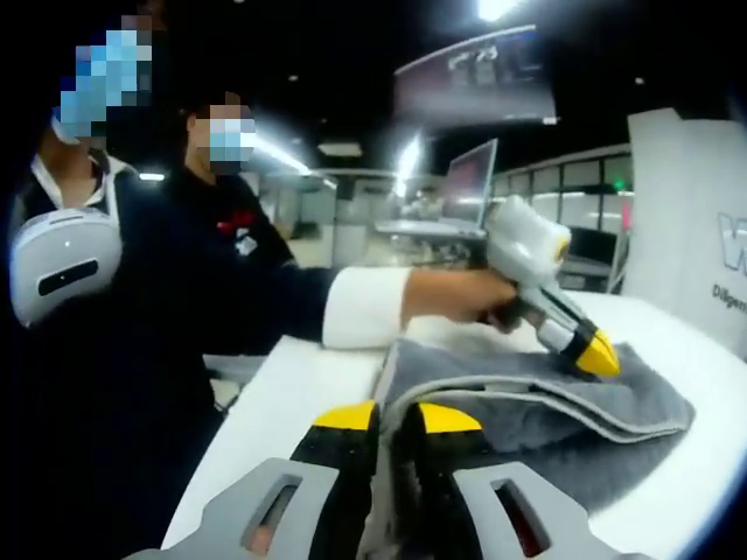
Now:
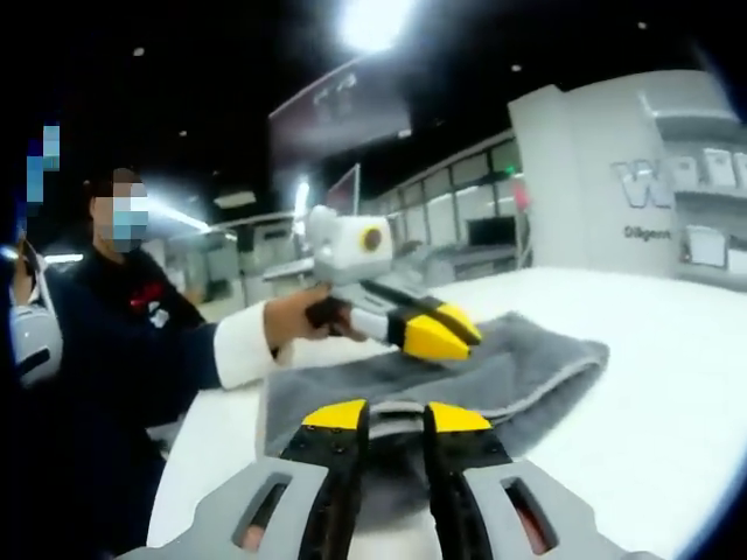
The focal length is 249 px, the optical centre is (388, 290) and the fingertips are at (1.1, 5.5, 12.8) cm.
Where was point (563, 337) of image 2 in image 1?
[671, 388]
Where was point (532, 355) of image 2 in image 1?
[649, 393]
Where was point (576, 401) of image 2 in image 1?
[667, 454]
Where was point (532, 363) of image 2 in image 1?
[648, 400]
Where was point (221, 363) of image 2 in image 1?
[331, 318]
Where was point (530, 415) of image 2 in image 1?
[636, 454]
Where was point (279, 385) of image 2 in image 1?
[410, 359]
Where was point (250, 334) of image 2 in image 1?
[382, 299]
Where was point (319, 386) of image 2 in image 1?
[459, 370]
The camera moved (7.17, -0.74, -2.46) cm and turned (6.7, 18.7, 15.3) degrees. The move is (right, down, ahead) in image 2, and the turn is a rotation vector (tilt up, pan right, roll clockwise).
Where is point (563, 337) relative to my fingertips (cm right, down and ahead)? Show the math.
Same point in image 1: (671, 388)
Lens distortion: too large to triangulate
Depth by eye ≈ 20.4 cm
Right of the camera ≈ 17.7 cm
Down from the camera ≈ 4.8 cm
Offset = (right, down, depth) − fingertips = (17.7, 4.8, 20.4) − (1.1, 5.5, 12.8) = (16.6, -0.7, 7.6) cm
Between the fingers? no
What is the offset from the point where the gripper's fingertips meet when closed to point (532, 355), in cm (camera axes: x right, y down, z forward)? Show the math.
Same point in image 1: (649, 393)
Lens distortion: too large to triangulate
Depth by eye ≈ 20.3 cm
Right of the camera ≈ 13.8 cm
Down from the camera ≈ 6.2 cm
Offset = (right, down, depth) − fingertips = (13.8, 6.2, 20.3) − (1.1, 5.5, 12.8) = (12.7, 0.7, 7.5) cm
Between the fingers? no
